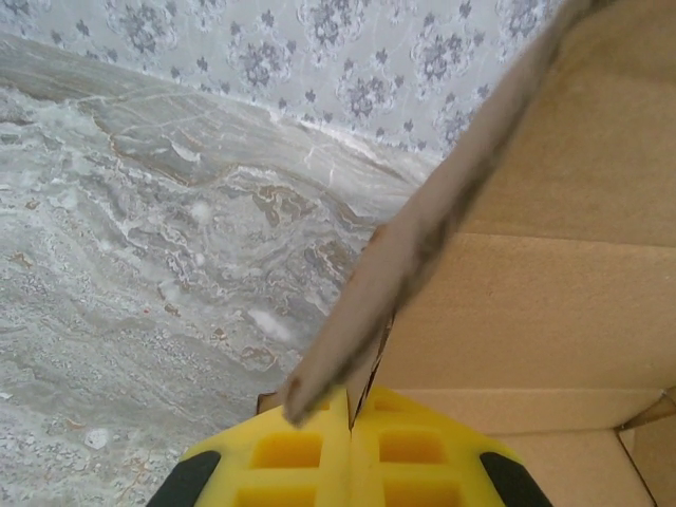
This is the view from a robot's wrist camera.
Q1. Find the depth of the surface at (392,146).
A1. Approximately 49.6 centimetres.

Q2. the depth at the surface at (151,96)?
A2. About 39.6 centimetres from the camera.

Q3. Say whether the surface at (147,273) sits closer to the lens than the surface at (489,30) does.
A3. Yes

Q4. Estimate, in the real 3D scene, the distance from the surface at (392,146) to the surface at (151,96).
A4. 26.4 centimetres

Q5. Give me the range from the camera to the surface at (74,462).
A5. It's 20.3 centimetres away.

